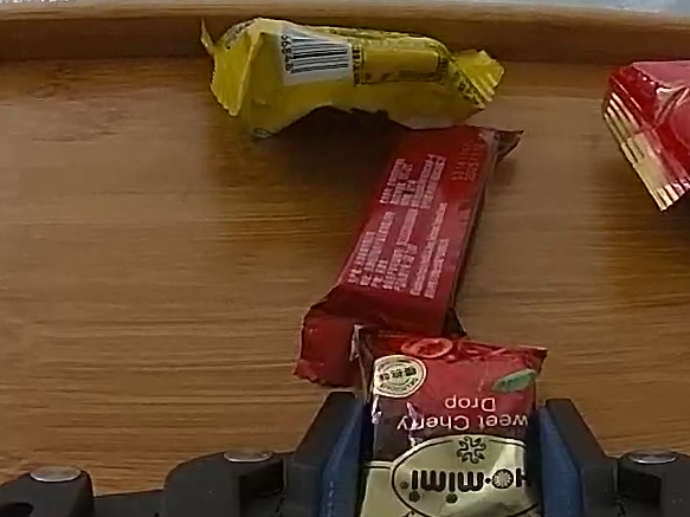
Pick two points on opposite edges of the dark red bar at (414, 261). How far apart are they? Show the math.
Physical size: about 2.6 cm
Opposite edges: (358, 232), (458, 285)
Size in pixels = sqrt((458 - 358)^2 + (285 - 232)^2) = 113 px
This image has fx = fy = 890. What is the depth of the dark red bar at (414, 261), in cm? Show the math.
Distance = focal length * physical size / size in pixels = 890 * 2.6 / 113 = 20.5 cm
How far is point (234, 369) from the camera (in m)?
0.181
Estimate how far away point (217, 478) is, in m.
0.094
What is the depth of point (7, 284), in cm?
18.9
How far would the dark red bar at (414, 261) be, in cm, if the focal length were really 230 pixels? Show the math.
Distance = focal length * physical size / size in pixels = 230 * 2.6 / 113 = 5.3 cm
